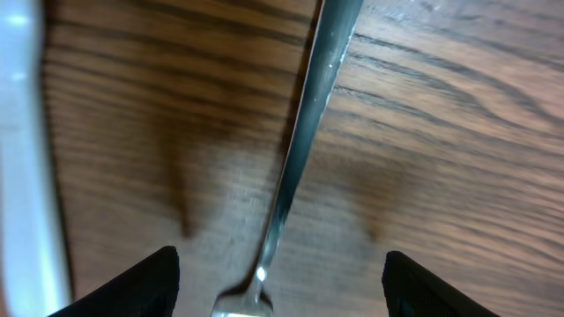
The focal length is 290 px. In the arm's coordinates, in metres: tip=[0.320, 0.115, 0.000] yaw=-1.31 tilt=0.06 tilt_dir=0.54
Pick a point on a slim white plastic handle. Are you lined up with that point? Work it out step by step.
Slim white plastic handle: at (33, 261)
Going straight down, the gripper lands at: (281, 240)
Gap right in the picture ≈ -0.094 m
Gap up in the picture ≈ -0.010 m
Picture right, in the arm's axes = (cos(yaw), sin(yaw)) = (cos(-1.31), sin(-1.31)) = (0.258, -0.966)
Picture up, in the arm's axes = (-sin(yaw), cos(yaw)) = (0.966, 0.258)
Move = gap right × picture right + gap up × picture up = -0.094 × (0.258, -0.966) + (-0.010) × (0.966, 0.258) = (-0.034, 0.088) m
Goal = tip + move = (0.320, 0.115) + (-0.034, 0.088) = (0.286, 0.203) m
Distance to move = √((-0.034)² + 0.088²) = 0.094 m
Lined up (within 0.02 m)? 0.094 ≥ 0.02, so no
